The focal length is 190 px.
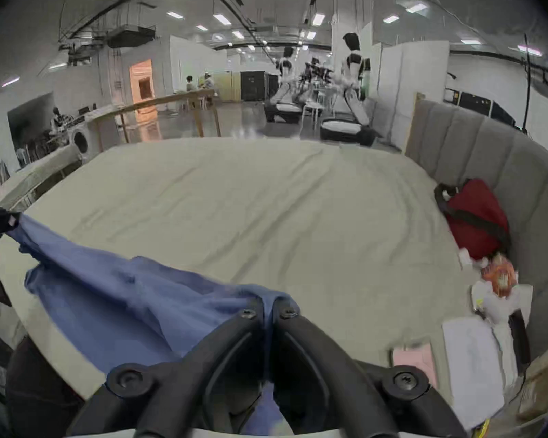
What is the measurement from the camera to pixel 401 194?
0.532 metres

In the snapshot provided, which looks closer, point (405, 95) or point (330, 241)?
point (330, 241)

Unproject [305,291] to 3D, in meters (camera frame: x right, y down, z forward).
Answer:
(0.050, 0.113, 0.288)

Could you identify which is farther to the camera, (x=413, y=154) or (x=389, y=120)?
(x=389, y=120)

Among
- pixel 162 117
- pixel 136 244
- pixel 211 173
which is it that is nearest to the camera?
pixel 136 244

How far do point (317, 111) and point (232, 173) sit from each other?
275.2 centimetres

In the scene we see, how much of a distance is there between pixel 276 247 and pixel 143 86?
8280 mm

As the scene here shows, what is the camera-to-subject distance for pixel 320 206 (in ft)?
1.528

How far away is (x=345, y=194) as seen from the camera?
51.5cm

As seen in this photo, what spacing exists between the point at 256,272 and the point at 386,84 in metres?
3.789

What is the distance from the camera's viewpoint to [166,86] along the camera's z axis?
497.6 cm

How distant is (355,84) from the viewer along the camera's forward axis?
5.652ft

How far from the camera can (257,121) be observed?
380.6cm

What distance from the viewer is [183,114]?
209.42 inches

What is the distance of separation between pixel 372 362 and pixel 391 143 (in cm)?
332.8

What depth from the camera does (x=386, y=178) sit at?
623 mm

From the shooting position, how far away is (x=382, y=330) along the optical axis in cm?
22.8

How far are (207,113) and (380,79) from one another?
15.804 ft

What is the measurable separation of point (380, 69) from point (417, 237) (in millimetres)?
3914

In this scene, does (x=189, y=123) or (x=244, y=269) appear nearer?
(x=244, y=269)

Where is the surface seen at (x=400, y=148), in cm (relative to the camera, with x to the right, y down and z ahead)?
(191.3, -106.3, 242.0)

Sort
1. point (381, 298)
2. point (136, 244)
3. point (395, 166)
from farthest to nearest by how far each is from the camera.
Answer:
point (395, 166) → point (136, 244) → point (381, 298)

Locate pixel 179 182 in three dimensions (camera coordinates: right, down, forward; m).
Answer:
(-0.297, -0.116, 0.559)
